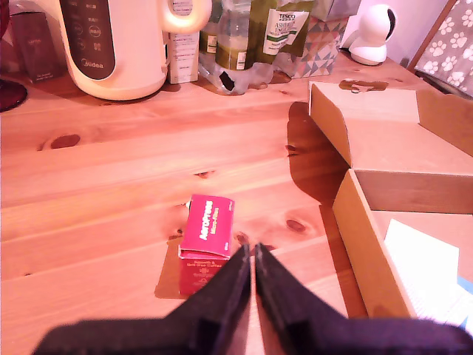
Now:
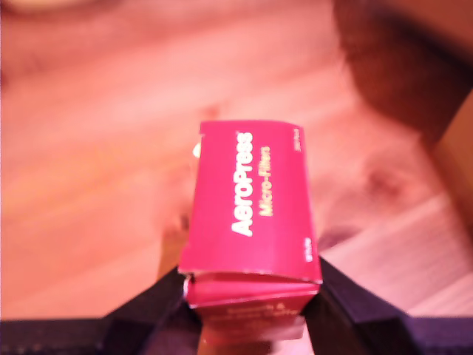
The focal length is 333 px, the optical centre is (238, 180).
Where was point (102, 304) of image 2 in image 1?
[131, 266]
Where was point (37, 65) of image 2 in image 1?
[101, 134]
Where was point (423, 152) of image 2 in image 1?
[319, 212]
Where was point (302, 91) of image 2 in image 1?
[258, 170]
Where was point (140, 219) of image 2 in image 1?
[155, 227]
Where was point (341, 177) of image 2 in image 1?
[271, 219]
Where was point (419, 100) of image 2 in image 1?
[325, 183]
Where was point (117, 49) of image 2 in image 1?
[151, 131]
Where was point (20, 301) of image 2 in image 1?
[87, 260]
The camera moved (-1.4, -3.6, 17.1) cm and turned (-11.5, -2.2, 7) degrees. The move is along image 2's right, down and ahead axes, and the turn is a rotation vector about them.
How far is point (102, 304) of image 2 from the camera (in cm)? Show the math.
Same point in image 1: (131, 266)
Lens distortion: small
Without the rotation = (131, 266) rotated by (11.5, 2.2, -7) degrees = (155, 208)
Disparity in y = 208 - 304 = -96 px
Pixels from centre = 208 - 180 = 28 px
Depth = (focal length * move down - pixels from centre * move ahead) / disparity = (333 * (-3.6) - 28 * 17.1) / (-96) = (-1198.8 - 478.8) / (-96) = -1677.6 / (-96) = 17.5 cm
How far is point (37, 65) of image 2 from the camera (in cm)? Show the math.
Same point in image 1: (101, 134)
Lens distortion: small
Without the rotation = (101, 134) rotated by (11.5, 2.2, -7) degrees = (101, 82)
Disparity in x = 101 - 37 = 64 px
Pixels from centre = 101 - 238 = -137 px
Depth = (focal length * move right - pixels from centre * move ahead) / disparity = (333 * (-1.4) - (-137) * 17.1) / 64 = (-466.2 - (-2342.7)) / 64 = 1876.5 / 64 = 29.3 cm
